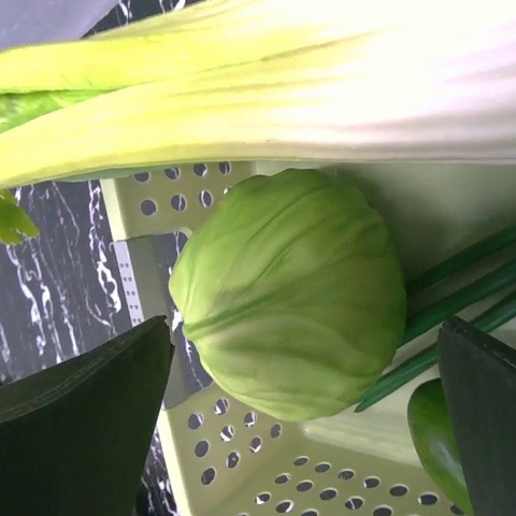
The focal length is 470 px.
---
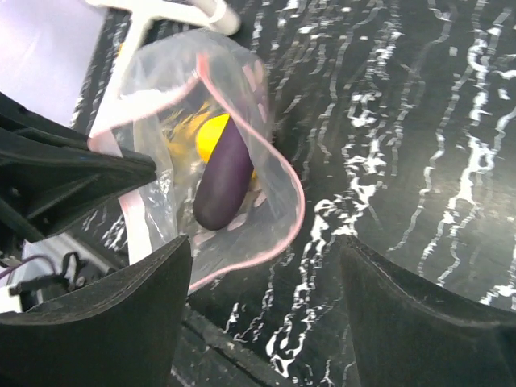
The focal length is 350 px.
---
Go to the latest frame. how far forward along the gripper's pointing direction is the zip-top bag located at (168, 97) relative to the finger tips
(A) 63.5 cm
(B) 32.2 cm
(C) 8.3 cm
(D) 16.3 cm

C

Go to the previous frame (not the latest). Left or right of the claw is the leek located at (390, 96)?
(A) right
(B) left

A

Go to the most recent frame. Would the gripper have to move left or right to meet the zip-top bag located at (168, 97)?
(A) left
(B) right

A

